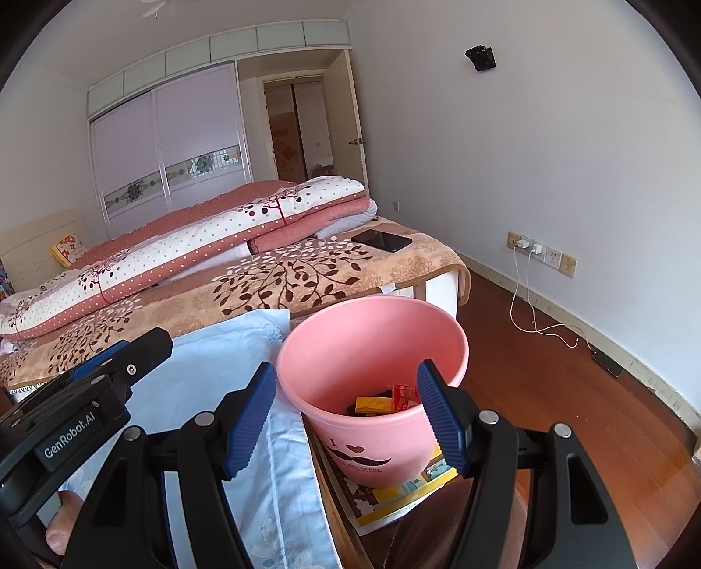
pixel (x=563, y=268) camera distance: 900 mm.
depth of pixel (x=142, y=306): 542 mm.
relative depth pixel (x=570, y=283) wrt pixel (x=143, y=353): 776 mm.
